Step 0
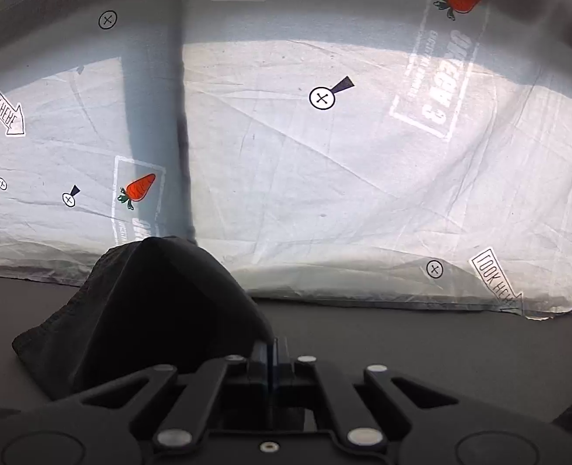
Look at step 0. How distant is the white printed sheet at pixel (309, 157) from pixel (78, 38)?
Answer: 382 mm.
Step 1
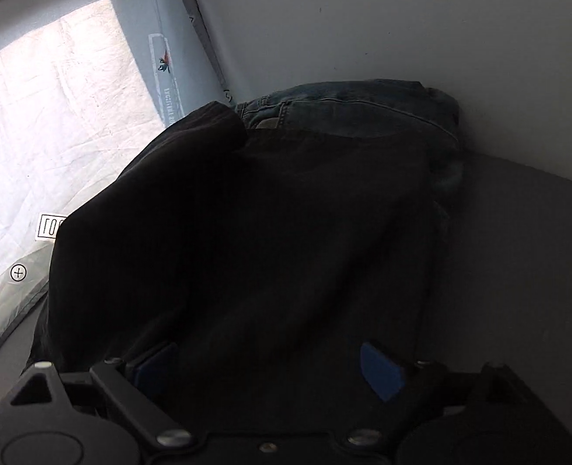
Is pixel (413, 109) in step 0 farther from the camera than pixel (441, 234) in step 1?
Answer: Yes.
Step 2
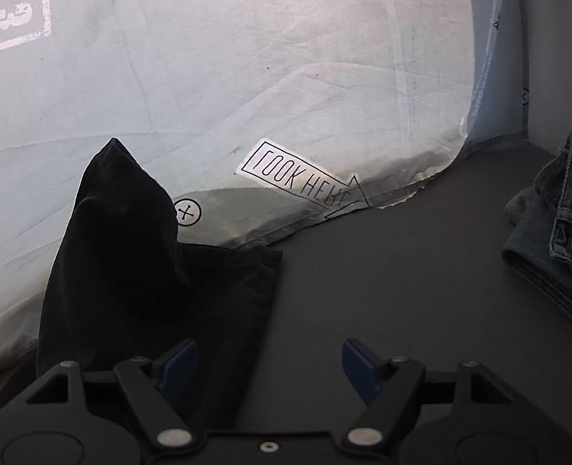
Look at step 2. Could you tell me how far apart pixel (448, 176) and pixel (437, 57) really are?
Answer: 155 mm.
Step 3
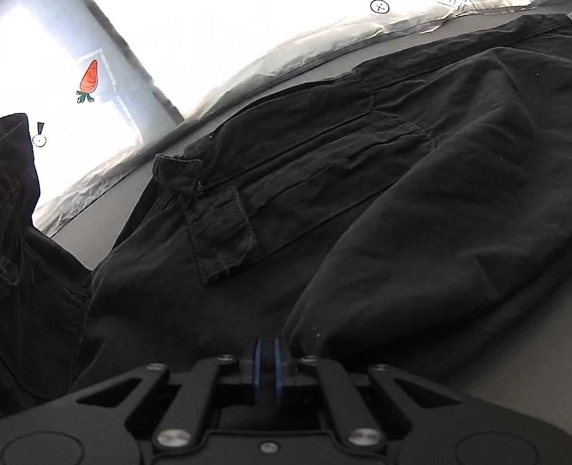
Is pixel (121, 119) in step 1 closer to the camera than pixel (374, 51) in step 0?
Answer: No.
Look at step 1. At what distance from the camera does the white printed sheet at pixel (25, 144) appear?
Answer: 357 mm.
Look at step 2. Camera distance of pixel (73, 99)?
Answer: 175 mm.
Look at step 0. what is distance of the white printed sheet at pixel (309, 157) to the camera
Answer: 411 mm.
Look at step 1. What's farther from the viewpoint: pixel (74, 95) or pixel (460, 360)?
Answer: Pixel (74, 95).
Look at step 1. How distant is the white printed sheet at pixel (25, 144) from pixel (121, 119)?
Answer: 167 mm.
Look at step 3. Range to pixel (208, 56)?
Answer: 375 mm.
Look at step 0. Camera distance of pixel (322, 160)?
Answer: 412 mm.
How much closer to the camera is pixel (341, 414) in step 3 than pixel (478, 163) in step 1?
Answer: 318 mm.
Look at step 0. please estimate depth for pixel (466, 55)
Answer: 326 mm.
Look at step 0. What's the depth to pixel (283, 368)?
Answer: 100 mm.
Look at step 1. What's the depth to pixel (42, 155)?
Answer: 385 mm.
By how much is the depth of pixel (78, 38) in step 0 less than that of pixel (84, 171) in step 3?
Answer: 107 mm.
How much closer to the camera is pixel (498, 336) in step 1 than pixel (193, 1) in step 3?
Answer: 104 mm.
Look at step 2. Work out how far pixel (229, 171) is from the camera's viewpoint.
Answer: 281 mm.
